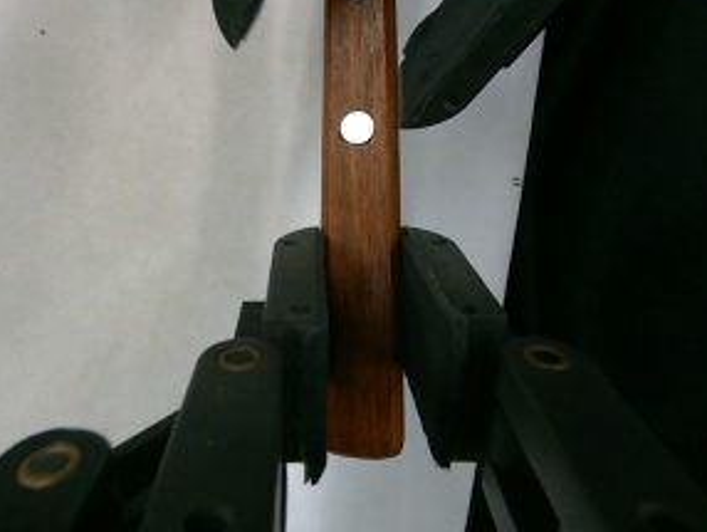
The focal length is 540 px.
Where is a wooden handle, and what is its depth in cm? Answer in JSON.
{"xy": [362, 167], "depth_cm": 8.7}
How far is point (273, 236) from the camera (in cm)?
15.4
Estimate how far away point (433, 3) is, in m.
0.162
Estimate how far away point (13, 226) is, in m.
0.148
